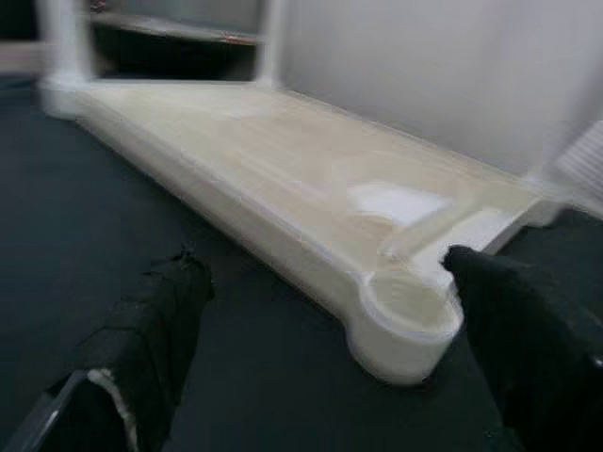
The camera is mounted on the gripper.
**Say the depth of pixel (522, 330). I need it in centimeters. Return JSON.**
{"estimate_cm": 7.4}

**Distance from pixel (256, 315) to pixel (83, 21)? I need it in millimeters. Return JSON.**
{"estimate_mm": 425}

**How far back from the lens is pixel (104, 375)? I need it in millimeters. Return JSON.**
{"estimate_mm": 57}

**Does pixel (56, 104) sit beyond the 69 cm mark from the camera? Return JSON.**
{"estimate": false}

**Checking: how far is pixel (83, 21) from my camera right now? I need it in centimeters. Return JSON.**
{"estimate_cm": 43.4}

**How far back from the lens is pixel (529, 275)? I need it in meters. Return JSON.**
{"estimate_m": 0.078}

